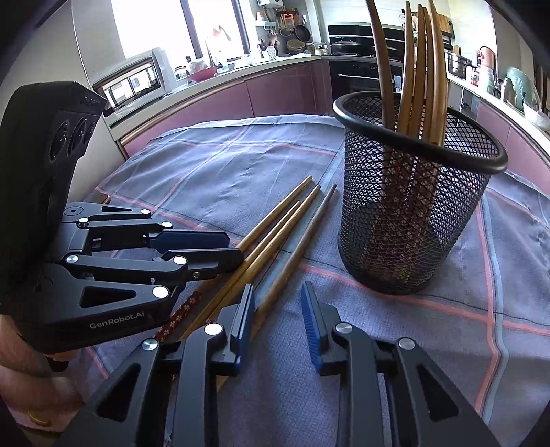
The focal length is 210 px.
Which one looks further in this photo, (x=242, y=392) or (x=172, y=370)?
(x=242, y=392)

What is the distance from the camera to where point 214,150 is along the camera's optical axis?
289 millimetres

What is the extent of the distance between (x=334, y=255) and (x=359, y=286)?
2.9 cm

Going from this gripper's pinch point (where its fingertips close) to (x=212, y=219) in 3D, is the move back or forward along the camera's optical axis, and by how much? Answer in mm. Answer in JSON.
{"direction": "forward", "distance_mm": 59}

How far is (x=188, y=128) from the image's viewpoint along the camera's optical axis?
376mm

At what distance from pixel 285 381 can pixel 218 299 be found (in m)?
0.066

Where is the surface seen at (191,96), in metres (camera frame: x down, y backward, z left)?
(-0.563, -0.654, 0.339)

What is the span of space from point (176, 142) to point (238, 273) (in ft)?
1.075

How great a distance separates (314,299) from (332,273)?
39 mm

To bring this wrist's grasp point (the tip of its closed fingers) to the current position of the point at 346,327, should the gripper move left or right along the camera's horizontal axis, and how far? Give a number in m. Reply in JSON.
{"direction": "right", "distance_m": 0.027}

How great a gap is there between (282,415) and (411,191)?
0.123 m

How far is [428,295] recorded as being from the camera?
108 millimetres

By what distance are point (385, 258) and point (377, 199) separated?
0.036 m

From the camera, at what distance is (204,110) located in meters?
0.737

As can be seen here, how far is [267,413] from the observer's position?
8.4cm

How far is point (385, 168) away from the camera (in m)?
0.073

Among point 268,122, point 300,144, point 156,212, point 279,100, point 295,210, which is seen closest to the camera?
point 295,210

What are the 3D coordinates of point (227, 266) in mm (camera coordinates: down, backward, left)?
(19, -136, 33)

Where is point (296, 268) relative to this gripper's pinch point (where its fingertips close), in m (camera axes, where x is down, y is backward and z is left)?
(-0.016, -0.014, -0.012)

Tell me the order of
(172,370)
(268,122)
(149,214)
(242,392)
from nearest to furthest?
(172,370), (242,392), (149,214), (268,122)

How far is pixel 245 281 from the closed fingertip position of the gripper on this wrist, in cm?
2.4

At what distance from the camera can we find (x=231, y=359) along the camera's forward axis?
0.215 ft

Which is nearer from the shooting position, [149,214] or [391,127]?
[391,127]

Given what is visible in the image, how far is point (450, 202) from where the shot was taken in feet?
0.211

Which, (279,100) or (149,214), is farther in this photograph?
(279,100)

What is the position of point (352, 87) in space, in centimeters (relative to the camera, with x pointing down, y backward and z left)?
(-158.7, -170.4, -79.1)

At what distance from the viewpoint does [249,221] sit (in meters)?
0.179
